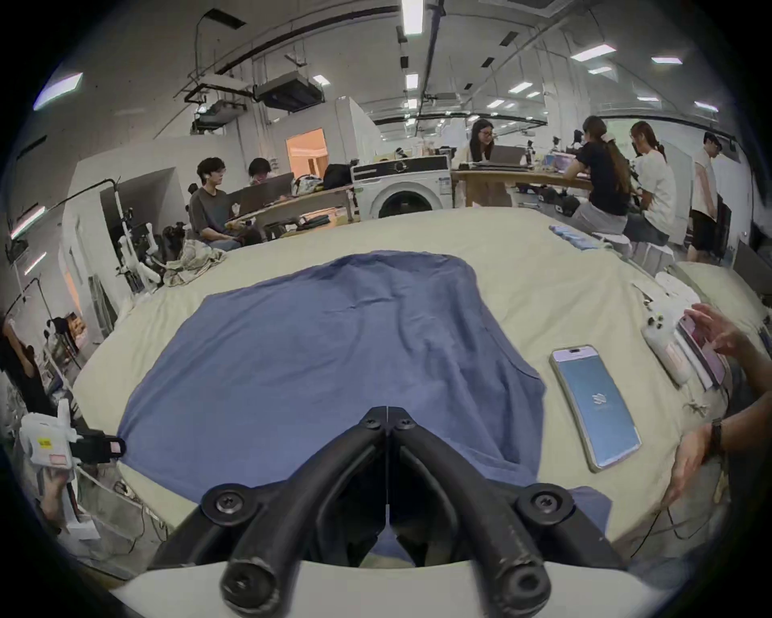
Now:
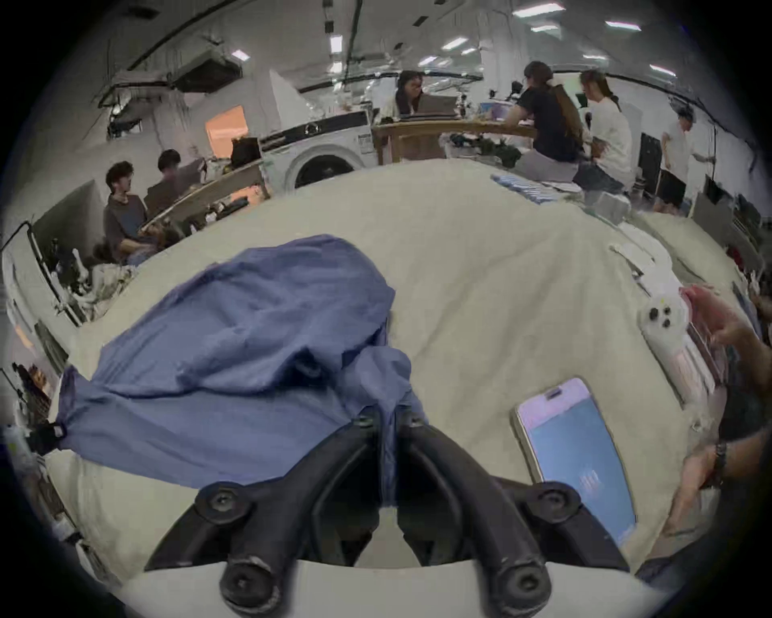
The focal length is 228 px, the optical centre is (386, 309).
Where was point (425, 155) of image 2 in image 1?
[493, 199]
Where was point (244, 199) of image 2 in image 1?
[325, 218]
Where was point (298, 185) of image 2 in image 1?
[381, 214]
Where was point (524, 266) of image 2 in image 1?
[563, 289]
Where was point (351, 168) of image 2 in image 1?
[430, 206]
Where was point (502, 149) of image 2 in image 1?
[563, 198]
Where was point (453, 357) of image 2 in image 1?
[516, 328]
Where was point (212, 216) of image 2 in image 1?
[293, 227]
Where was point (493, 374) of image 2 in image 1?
[539, 338]
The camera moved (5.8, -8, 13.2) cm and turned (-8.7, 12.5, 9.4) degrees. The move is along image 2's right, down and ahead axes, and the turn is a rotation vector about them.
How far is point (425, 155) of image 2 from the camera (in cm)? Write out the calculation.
Same point in image 1: (493, 199)
Lens distortion: too large to triangulate
Estimated depth ~ 148.1 cm
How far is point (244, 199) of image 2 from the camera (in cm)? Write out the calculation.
Same point in image 1: (325, 218)
Lens distortion: too large to triangulate
Estimated depth ~ 151.8 cm
